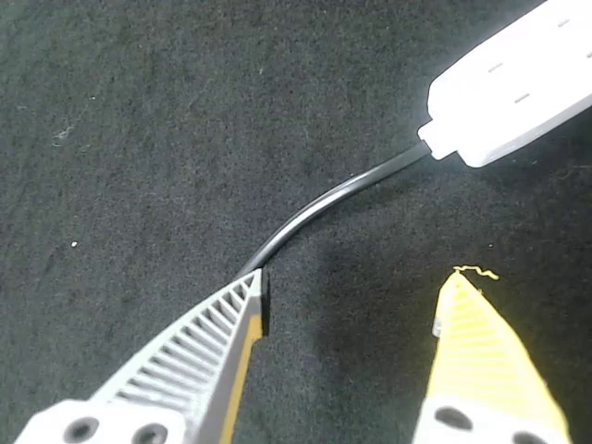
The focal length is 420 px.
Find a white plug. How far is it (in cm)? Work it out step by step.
Pixel: (524, 80)
Edges: (487, 41), (546, 131)
Size in the image = √((546 − 487)² + (131 − 41)²) = 108 px
True size ≈ 3.1 cm
Depth = focal length × true size ÷ size in the image = 420 × 3.1 ÷ 108 = 12.1 cm
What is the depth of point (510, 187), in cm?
13.2
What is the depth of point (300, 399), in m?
0.14
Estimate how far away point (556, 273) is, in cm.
12.5
